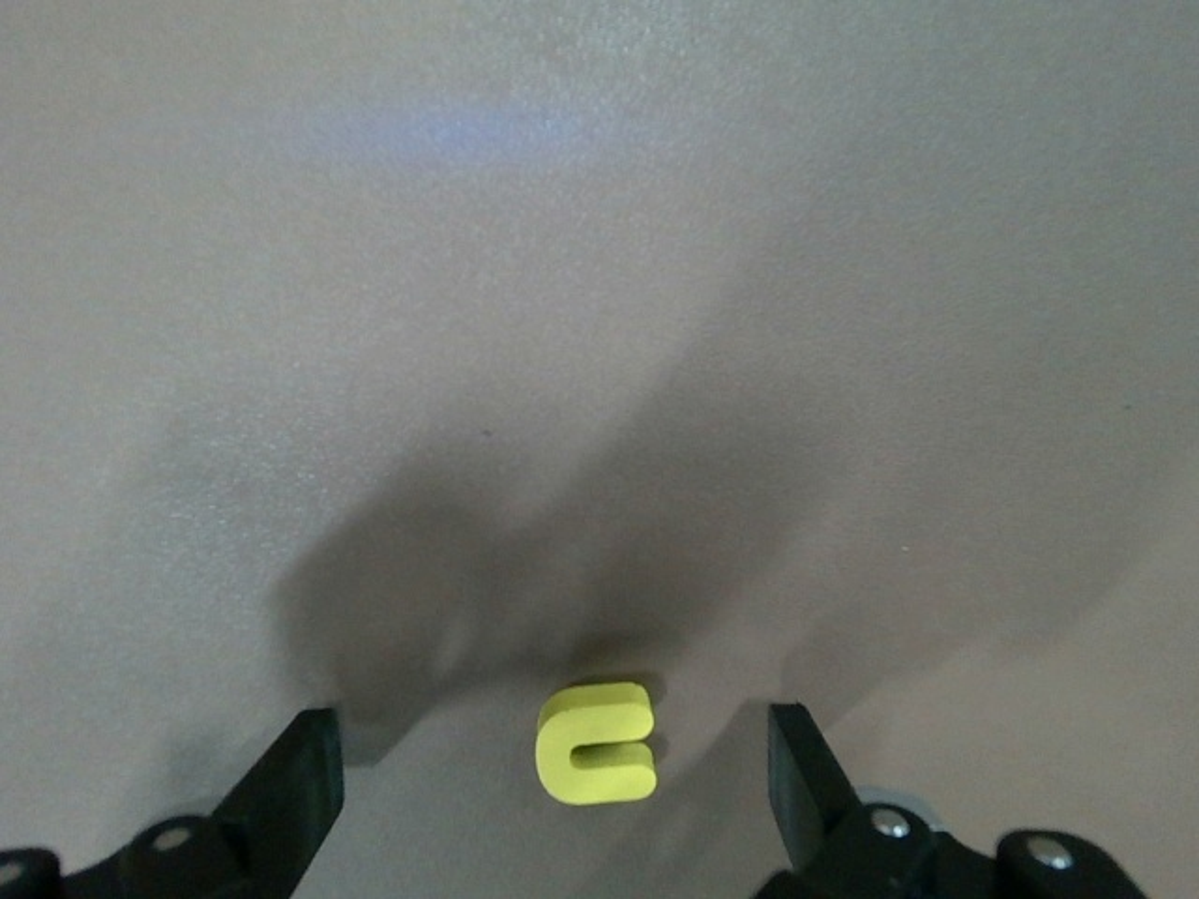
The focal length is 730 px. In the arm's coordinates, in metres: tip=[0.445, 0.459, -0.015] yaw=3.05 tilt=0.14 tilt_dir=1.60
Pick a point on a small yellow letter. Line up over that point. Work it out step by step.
Small yellow letter: pixel (592, 763)
Spot straight below the gripper: (555, 716)
Error right in the image ≈ 0.008 m
Error up in the image ≈ 0.001 m
Image right, in the arm's axes = (cos(yaw), sin(yaw)) = (cos(3.05), sin(3.05)) = (-0.996, 0.091)
Image up, in the arm's axes = (-sin(yaw), cos(yaw)) = (-0.091, -0.996)
Move = error right * image right + error up * image up = 0.008 * (-0.996, 0.091) + 0.001 * (-0.091, -0.996) = (-0.008, 0.000) m
New position = tip + move = (0.445, 0.459) + (-0.008, 0.000) = (0.437, 0.459) m
Distance to move = sqrt((-0.008)^2 + 0.000^2) = 0.008 m
Already lined up (within 0.02 m)? 0.008 < 0.02, so yes
